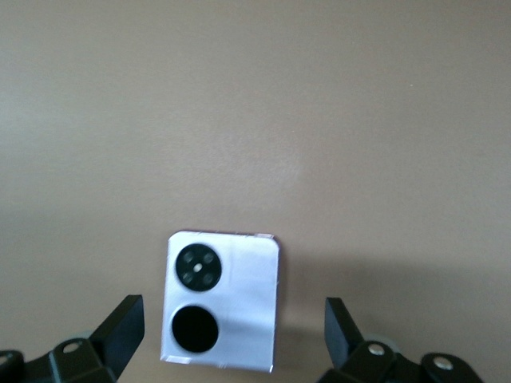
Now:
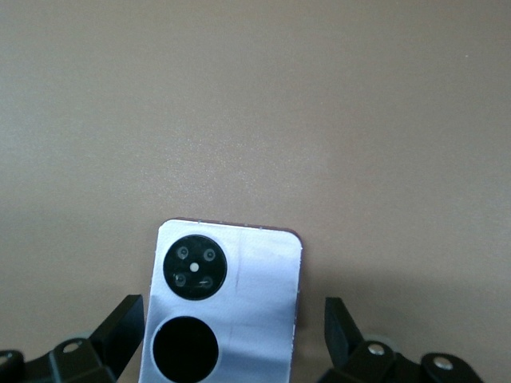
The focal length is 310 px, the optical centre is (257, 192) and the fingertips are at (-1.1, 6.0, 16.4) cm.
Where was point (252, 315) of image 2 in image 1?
[243, 302]
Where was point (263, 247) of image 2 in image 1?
[248, 251]
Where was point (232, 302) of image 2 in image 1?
[227, 293]
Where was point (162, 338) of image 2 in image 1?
[177, 320]
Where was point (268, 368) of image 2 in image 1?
[257, 342]
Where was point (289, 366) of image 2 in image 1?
[272, 339]
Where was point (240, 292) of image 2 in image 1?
[233, 285]
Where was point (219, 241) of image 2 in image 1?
[215, 247]
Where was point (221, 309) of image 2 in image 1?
[219, 298]
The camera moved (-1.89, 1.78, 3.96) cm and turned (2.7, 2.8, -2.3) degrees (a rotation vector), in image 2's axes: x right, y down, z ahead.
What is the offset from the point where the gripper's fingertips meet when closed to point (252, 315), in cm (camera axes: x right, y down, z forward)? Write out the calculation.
Match in image 1: (243, 302)
Lens distortion: small
Corrected for the turn = (243, 302) rotated by (-2.7, -2.8, 2.3) degrees = (223, 318)
Shift in x = 223 - 252 = -29 px
Pixels from centre = 223 - 257 = -34 px
Depth = (focal length × move right - pixels from centre × move ahead) / shift = (310 × (-1.89) - (-34) × 3.96) / (-29) = (-585.9 - (-134.64)) / (-29) = -451.26 / (-29) = 15.6 cm
Right of the camera = (x - centre x) × depth / focal length = (252 - 257) × 15.6 / 310 = -0.3 cm
Down from the camera = (y - centre y) × depth / focal length = (315 - 192) × 15.6 / 310 = 6.2 cm
From the fingertips = (right, down, depth) - fingertips = (-0.3, 6.2, 15.6) - (-1.1, 6.0, 16.4) = (0.8, 0.2, -0.8) cm
Between the fingers? yes
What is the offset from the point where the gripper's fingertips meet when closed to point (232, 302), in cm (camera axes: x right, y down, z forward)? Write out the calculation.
Match in image 1: (227, 293)
Lens distortion: small
Corrected for the turn = (227, 293) rotated by (-2.7, -2.8, 2.3) degrees = (207, 308)
Shift in x = 207 - 232 = -25 px
Pixels from centre = 207 - 257 = -50 px
Depth = (focal length × move right - pixels from centre × move ahead) / shift = (310 × (-1.89) - (-50) × 3.96) / (-25) = (-585.9 - (-198)) / (-25) = -387.9 / (-25) = 15.5 cm
Right of the camera = (x - centre x) × depth / focal length = (232 - 257) × 15.5 / 310 = -1.2 cm
Down from the camera = (y - centre y) × depth / focal length = (302 - 192) × 15.5 / 310 = 5.5 cm
From the fingertips = (right, down, depth) - fingertips = (-1.2, 5.5, 15.5) - (-1.1, 6.0, 16.4) = (-0.1, -0.5, -0.9) cm
Between the fingers? yes
